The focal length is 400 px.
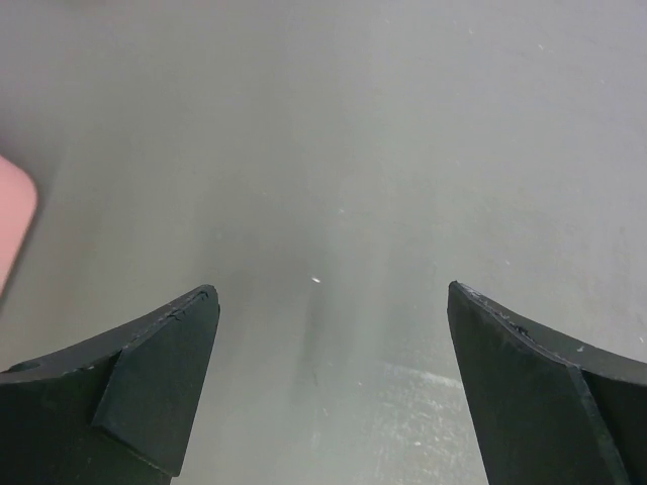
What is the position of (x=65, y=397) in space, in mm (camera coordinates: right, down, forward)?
(-44, 26, 65)

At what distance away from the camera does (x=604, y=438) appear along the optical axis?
0.06m

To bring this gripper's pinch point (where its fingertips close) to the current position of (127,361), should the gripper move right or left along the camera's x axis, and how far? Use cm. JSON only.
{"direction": "left", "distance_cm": 4.4}

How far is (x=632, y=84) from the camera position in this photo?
1.007 feet

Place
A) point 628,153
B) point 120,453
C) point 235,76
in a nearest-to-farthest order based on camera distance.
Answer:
point 120,453 < point 235,76 < point 628,153

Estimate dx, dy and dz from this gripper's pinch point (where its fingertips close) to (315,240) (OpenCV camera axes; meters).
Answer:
(-0.009, -0.021, 0.109)

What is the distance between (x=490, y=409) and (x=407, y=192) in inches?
7.17

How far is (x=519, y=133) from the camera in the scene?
288mm

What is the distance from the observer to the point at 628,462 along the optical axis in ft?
0.20

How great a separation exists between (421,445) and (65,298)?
0.23 meters

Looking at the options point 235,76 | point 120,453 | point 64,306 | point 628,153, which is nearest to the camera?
point 120,453

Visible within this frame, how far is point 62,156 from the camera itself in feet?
0.82

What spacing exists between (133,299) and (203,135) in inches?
4.50

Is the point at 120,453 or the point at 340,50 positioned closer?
the point at 120,453

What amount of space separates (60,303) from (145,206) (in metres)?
0.08

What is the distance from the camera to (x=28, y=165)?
0.812 ft

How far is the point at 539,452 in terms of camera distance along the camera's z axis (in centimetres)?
8.2

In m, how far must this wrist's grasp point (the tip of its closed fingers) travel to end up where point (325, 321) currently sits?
0.10

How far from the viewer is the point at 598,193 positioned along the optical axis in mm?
287

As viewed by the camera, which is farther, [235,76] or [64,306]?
[235,76]

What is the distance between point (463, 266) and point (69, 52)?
0.993 feet

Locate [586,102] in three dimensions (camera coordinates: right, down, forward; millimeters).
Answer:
(198, -108, 300)

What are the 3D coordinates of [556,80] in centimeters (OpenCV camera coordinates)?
(17.5, -12.5, 30.0)

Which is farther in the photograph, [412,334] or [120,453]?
[412,334]

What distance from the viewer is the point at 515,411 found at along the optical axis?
0.09 meters

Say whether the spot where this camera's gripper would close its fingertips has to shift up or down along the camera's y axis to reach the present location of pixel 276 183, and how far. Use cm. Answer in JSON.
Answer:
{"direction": "up", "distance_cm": 5.9}

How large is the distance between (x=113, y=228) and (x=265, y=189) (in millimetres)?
98
